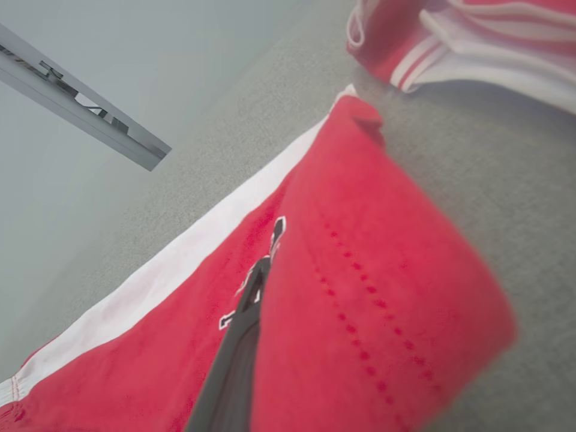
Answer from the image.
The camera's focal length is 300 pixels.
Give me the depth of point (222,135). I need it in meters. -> 0.238m
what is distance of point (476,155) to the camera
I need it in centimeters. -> 11.3cm
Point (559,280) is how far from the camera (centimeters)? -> 8.5cm
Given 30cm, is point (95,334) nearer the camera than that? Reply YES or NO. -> YES
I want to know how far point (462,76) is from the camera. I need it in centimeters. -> 11.3cm
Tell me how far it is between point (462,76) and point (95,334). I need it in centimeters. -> 25.3cm
